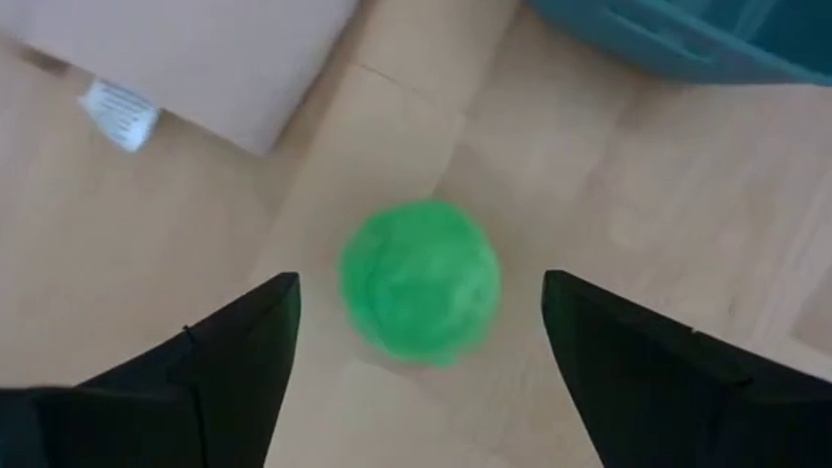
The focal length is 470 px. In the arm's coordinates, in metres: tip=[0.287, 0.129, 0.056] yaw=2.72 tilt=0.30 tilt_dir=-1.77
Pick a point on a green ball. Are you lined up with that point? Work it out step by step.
Green ball: at (419, 283)
Going straight down, the gripper lands at: (418, 279)
Offset right in the picture ≈ -0.001 m
Offset up in the picture ≈ -0.001 m
Picture right, in the arm's axes = (cos(yaw), sin(yaw)) = (cos(2.72), sin(2.72)) = (-0.912, 0.409)
Picture up, in the arm's axes = (-sin(yaw), cos(yaw)) = (-0.409, -0.912)
Move = offset right · picture right + offset up · picture up = -0.001 · (-0.912, 0.409) + (-0.001) · (-0.409, -0.912) = (0.001, 0.001) m
Target = tip + move = (0.287, 0.129) + (0.001, 0.001) = (0.288, 0.130) m
Distance to move = √(0.001² + 0.001²) = 0.001 m
Lined up (within 0.02 m)? 0.001 < 0.02, so yes
